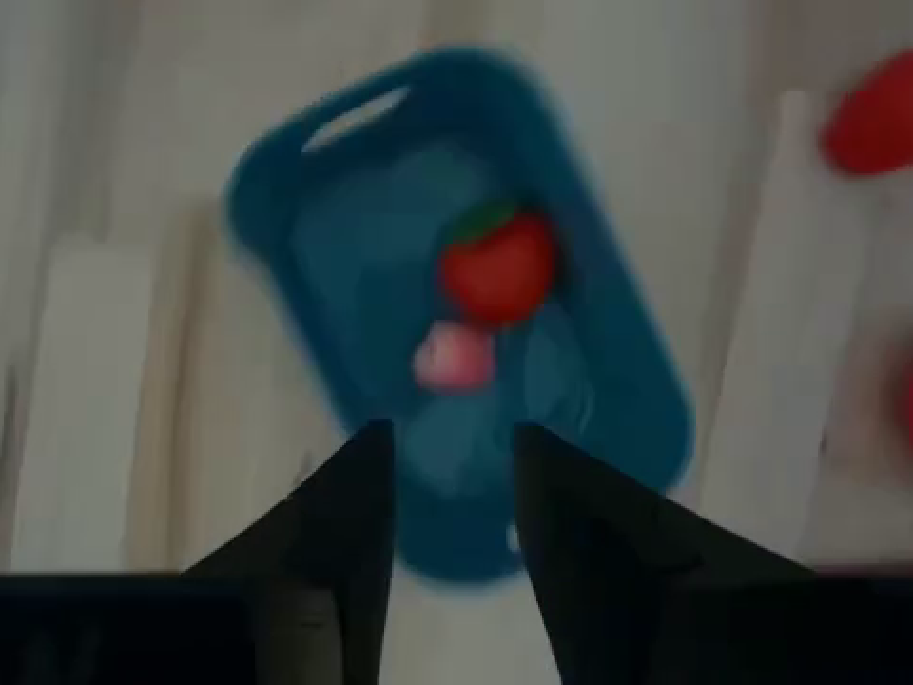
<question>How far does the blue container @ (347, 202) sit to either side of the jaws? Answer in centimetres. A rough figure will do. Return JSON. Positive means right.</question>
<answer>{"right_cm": -3}</answer>
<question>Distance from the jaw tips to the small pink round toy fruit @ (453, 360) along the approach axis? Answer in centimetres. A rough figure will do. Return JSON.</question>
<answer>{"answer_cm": 11}</answer>
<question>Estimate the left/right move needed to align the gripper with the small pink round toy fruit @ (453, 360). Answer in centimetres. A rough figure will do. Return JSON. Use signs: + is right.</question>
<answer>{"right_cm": 1}</answer>
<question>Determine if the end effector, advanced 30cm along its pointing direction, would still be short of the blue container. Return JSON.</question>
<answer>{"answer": false}</answer>
